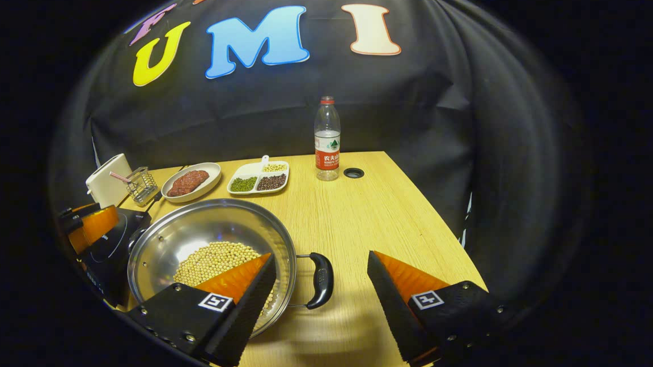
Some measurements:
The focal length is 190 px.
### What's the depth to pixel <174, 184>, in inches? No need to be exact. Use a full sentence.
In camera coordinates, pixel <174, 184> has a depth of 16 inches.

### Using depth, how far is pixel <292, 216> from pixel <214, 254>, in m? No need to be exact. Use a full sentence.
The Euclidean distance from pixel <292, 216> to pixel <214, 254> measures 0.17 meters.

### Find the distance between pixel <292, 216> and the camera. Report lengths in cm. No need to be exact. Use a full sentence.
In this image, the depth of pixel <292, 216> is roughly 34 centimeters.

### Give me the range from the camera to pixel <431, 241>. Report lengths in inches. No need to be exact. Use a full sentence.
The depth of pixel <431, 241> is 10 inches.

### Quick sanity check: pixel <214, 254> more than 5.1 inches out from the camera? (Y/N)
Y.

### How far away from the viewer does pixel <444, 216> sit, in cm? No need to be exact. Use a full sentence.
Pixel <444, 216> lies at roughly 62 centimeters from the camera.

